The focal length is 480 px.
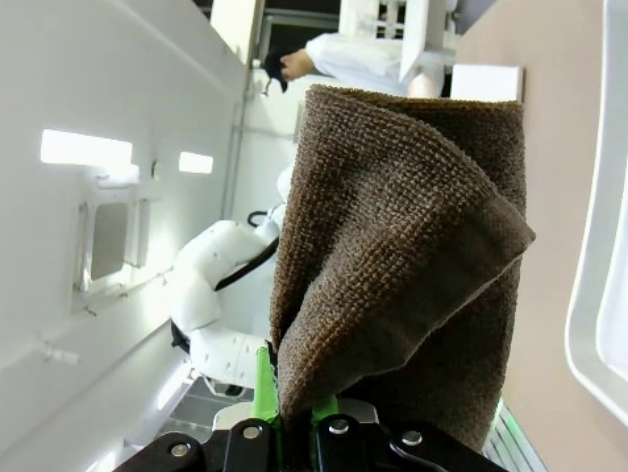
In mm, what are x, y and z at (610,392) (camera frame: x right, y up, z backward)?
(220, -114, -294)

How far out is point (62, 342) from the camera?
8.452 feet

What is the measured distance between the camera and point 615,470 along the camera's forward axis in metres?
0.289

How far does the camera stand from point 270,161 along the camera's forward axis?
5593 mm

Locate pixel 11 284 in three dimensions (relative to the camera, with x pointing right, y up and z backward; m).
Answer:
(-1.513, -0.248, -2.074)

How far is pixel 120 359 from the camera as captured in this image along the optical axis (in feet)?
11.071

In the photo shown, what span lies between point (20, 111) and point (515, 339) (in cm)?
235.2

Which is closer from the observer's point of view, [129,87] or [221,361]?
[221,361]

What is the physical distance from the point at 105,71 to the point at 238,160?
287.7cm

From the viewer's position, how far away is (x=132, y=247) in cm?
344.7

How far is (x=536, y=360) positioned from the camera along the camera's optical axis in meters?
0.488

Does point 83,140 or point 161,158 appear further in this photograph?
point 161,158

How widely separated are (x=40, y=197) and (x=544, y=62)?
8.084ft

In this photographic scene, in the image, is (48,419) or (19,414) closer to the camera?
(19,414)

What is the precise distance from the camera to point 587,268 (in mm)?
366

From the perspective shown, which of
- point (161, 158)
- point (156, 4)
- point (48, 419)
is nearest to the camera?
point (48, 419)

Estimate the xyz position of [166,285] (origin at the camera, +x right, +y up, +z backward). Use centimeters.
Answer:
(-133.3, -45.2, -421.4)

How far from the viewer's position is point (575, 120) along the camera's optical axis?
0.457 metres

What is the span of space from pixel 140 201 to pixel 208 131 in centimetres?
159.0

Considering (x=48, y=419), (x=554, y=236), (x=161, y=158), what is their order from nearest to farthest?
(x=554, y=236)
(x=48, y=419)
(x=161, y=158)

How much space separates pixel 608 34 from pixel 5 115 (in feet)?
7.729

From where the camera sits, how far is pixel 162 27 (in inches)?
135.07

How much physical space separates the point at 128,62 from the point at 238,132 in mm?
2585
